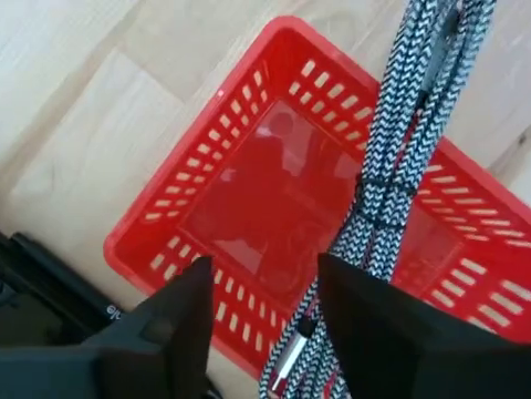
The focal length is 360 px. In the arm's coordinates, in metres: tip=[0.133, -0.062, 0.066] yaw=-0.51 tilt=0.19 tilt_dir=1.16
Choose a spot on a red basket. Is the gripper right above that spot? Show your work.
Red basket: at (242, 201)
Where the gripper would land: (252, 217)
Gap right in the picture: about -0.004 m
Gap up in the picture: about 0.008 m
Picture right, in the arm's axes = (cos(yaw), sin(yaw)) = (cos(-0.51), sin(-0.51)) = (0.873, -0.488)
Picture up, in the arm's axes = (-sin(yaw), cos(yaw)) = (0.488, 0.873)
Move = gap right * picture right + gap up * picture up = -0.004 * (0.873, -0.488) + 0.008 * (0.488, 0.873) = (0.000, 0.009) m
New position = tip + move = (0.133, -0.062) + (0.000, 0.009) = (0.133, -0.053) m
Length of the move = sqrt(0.000^2 + 0.009^2) = 0.009 m
Lined up (within 0.02 m)? 0.009 < 0.02, so yes
